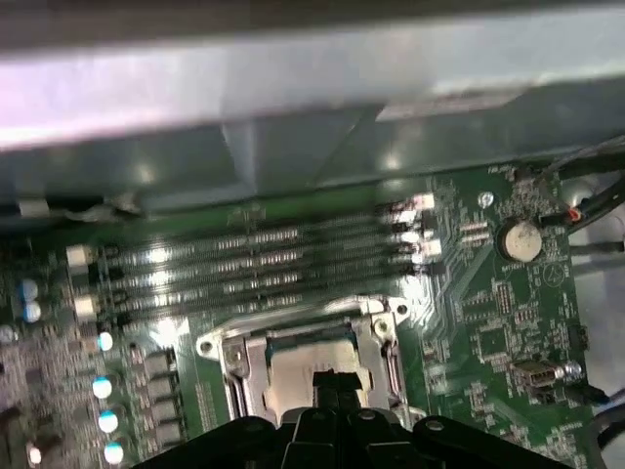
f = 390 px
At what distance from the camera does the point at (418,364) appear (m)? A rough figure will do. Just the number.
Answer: 0.19
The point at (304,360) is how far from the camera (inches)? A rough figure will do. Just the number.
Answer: 7
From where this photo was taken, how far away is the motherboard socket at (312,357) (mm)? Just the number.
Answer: 177
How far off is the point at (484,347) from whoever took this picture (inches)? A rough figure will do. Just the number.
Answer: 8
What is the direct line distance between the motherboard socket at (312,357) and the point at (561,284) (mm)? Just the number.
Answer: 137
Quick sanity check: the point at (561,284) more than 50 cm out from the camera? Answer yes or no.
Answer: no
